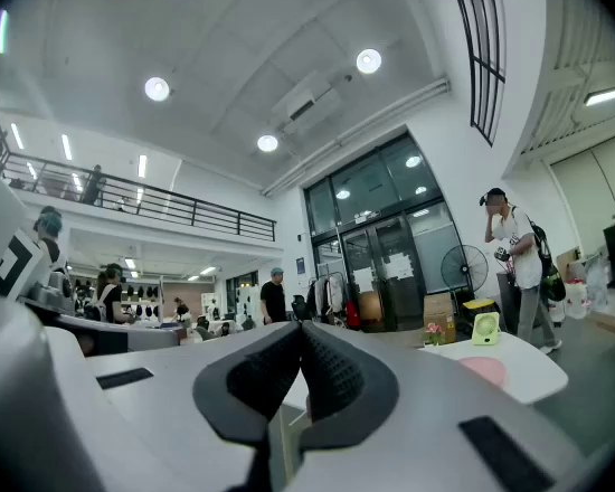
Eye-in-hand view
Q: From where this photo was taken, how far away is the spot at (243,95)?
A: About 349.8 cm.
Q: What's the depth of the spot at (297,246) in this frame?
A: About 543.7 cm.
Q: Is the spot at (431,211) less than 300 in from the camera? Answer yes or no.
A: Yes.
